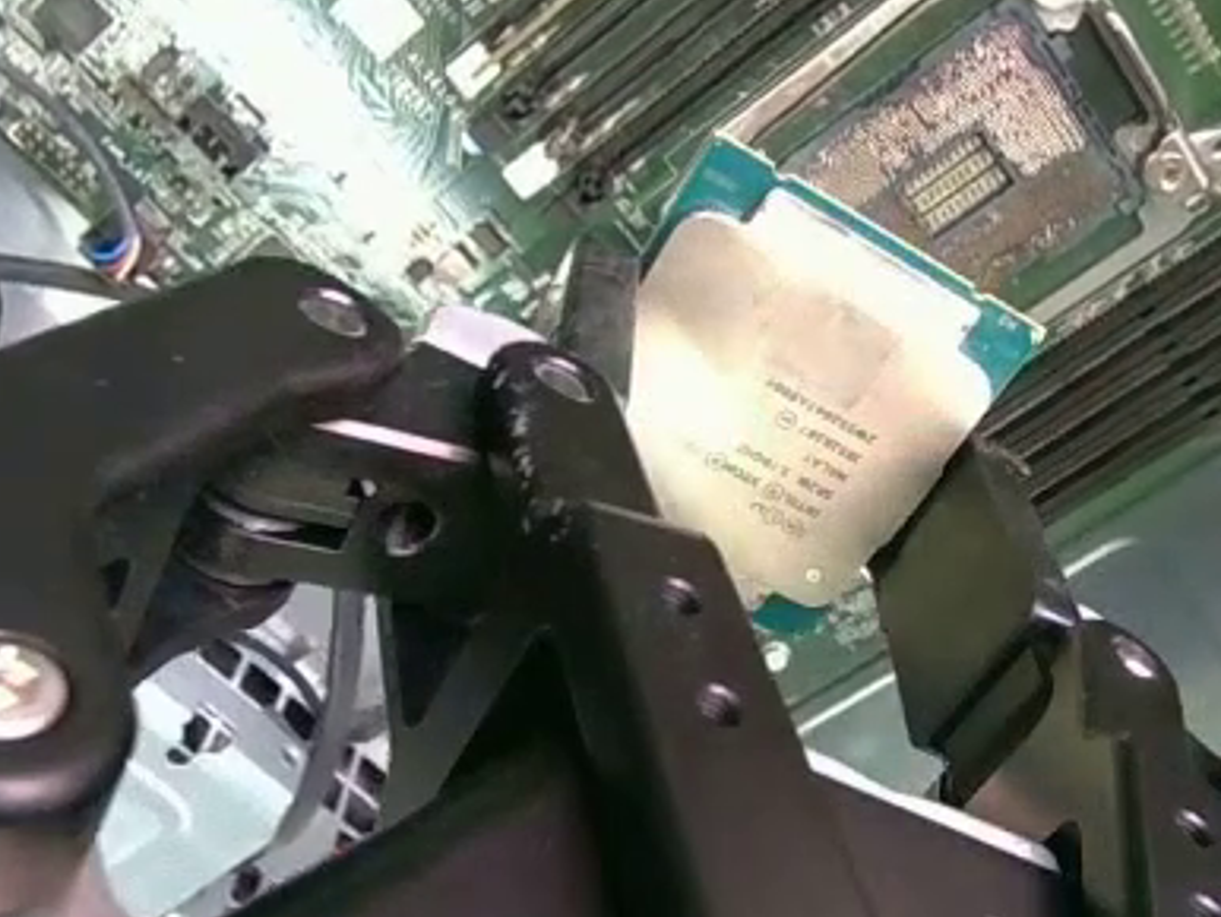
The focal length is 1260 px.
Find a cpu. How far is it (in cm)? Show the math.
Position in the image: (833, 422)
Endpoints: (642, 275), (925, 493)
Span in pixels = √((925 − 642)² + (493 − 275)²) = 357 px
True span ≈ 4.3 cm
Distance = focal length × true span / span in pixels = 1260 × 4.3 / 357 = 15.2 cm
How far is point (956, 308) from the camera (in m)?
0.142
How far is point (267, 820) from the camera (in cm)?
22.8
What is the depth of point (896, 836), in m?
0.087
